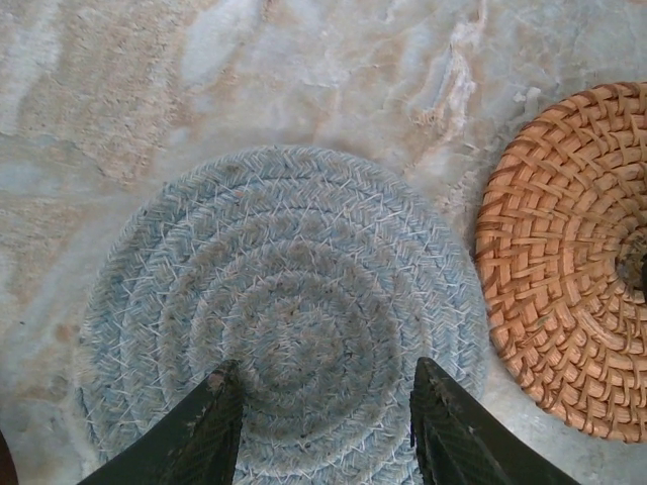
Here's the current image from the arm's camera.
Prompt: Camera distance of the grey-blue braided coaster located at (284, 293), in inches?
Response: 3.9 inches

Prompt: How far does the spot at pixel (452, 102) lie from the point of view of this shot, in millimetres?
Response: 114 millimetres

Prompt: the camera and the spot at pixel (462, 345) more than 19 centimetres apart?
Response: no

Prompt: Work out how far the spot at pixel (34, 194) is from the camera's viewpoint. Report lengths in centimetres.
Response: 9.7 centimetres

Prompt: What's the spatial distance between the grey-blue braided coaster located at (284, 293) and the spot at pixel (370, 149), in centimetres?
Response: 4.6 centimetres

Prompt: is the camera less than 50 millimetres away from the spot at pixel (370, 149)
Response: no

